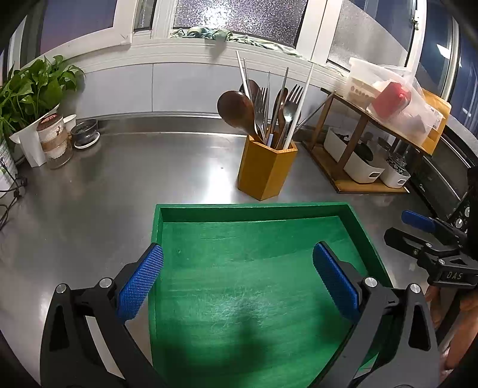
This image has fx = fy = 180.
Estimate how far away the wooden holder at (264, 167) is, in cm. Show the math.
True size ≈ 8.2 cm
Opposite edges: (240, 163), (287, 173)
Size in the image = √((287 − 240)² + (173 − 163)²) = 48 px
Depth = focal length × true size / size in the image = 180 × 8.2 / 48 = 30.7 cm
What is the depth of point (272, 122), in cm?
30.4
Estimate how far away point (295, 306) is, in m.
0.19
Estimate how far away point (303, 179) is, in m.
0.40
